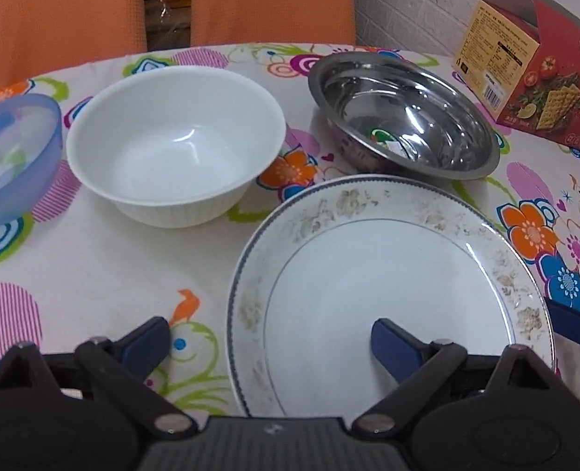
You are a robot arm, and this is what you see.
Determine whether the surface at [467, 47] is positioned farther from the camera than the surface at [520, 69]. Yes or no? -> yes
Which sits closer to the camera, the surface at [20, 308] or the surface at [541, 270], in this frame? -> surface at [20, 308]
depth check: the surface at [436, 438] beyond the surface at [21, 195]? Yes or no? -> no
Give me the range from the camera to the surface at [84, 355]. I need it in m. Number only. -> 0.080
What distance is there between the surface at [541, 270] and the surface at [436, 438] in m? Number only. -> 0.232
Give me the direct distance from the surface at [520, 69] to the surface at [20, 308]. I need it in m. Number only. -> 0.450
